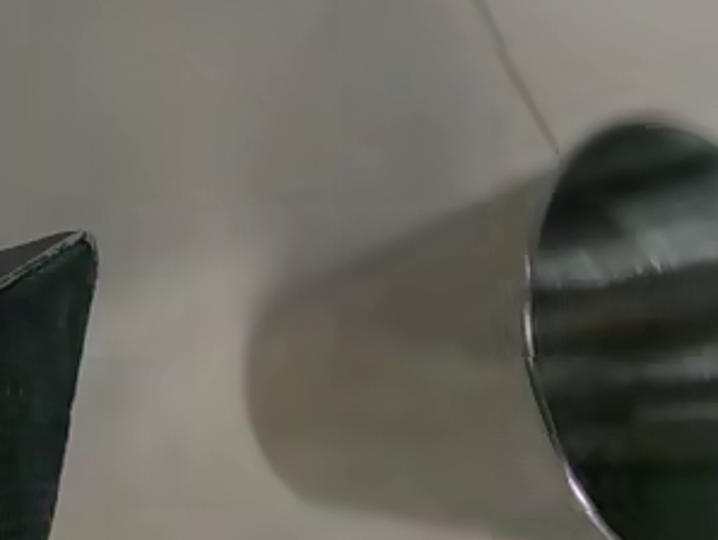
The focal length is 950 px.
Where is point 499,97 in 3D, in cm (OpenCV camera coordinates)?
(3.7, -4.5, 24.6)

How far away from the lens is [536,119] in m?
0.25

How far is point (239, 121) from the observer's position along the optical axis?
7.65 inches

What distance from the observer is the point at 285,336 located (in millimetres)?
188

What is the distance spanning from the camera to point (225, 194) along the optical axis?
18.8 centimetres

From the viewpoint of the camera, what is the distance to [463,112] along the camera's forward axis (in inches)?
9.31

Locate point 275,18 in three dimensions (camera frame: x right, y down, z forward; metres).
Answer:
(-0.018, -0.056, 0.207)

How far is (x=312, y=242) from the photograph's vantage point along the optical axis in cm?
19.7

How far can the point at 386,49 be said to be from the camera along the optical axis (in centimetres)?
22.6

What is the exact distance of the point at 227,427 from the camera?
177 millimetres

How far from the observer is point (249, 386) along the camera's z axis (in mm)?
181

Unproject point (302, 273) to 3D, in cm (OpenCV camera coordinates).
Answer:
(-1.1, 0.1, 19.3)

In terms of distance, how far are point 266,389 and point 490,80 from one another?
0.11m
